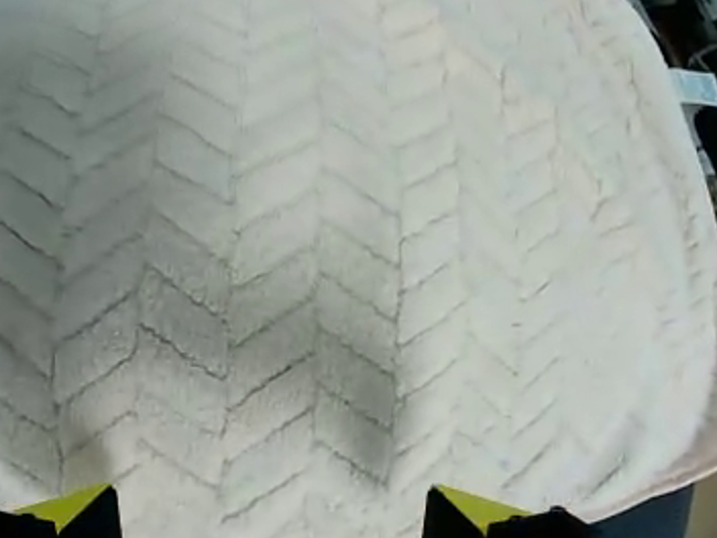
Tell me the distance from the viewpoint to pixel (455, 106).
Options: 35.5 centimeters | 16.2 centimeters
16.2 centimeters
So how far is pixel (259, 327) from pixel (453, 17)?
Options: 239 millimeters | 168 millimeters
168 millimeters
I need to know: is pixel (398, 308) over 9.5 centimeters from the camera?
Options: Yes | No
Yes
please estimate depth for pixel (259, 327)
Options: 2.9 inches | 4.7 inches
4.7 inches
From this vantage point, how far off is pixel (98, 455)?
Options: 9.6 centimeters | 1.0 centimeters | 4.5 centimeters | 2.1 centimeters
9.6 centimeters
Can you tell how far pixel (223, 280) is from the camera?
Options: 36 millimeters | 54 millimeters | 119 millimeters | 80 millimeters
119 millimeters
